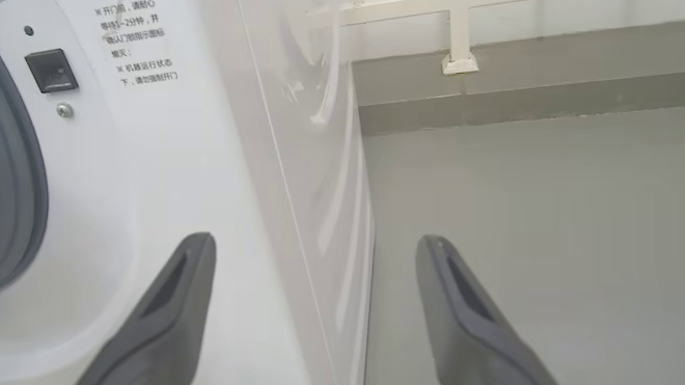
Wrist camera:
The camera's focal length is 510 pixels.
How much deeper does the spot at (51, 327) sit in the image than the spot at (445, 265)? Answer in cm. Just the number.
28.5
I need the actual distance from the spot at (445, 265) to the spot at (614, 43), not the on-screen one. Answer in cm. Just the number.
111.0
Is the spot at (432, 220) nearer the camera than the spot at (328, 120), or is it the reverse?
spot at (328, 120)
